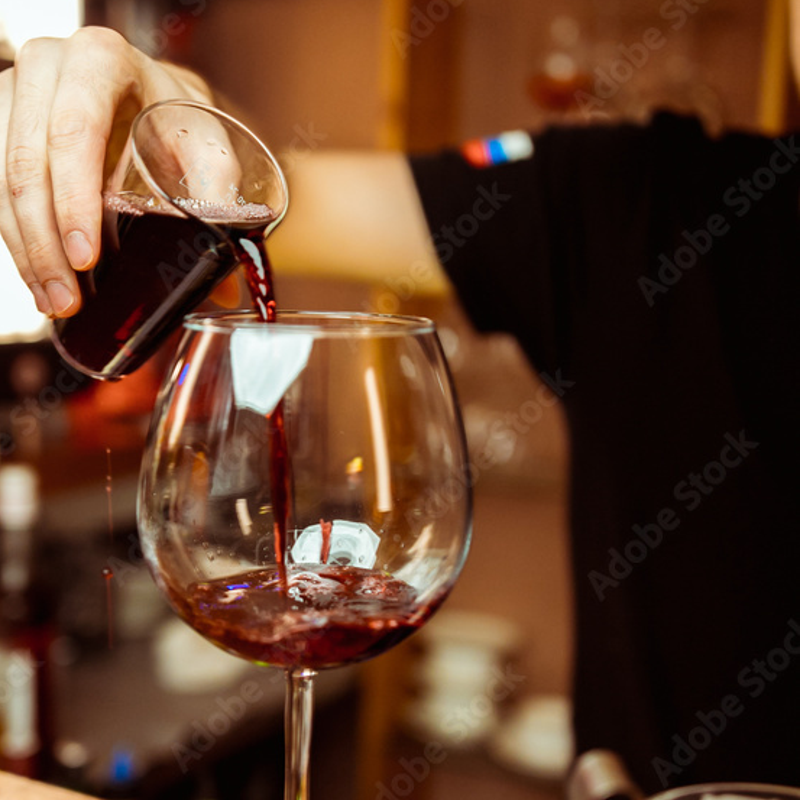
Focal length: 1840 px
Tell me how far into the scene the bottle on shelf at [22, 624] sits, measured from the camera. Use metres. Looks like 1.706 m.
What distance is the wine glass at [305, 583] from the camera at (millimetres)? 601 mm or so.
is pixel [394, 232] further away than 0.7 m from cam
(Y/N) Y.
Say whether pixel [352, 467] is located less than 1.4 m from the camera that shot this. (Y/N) Y.
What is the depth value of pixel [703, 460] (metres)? Roughly 1.054 m from the viewpoint.
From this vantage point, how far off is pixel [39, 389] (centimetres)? 204.0 cm from the camera.
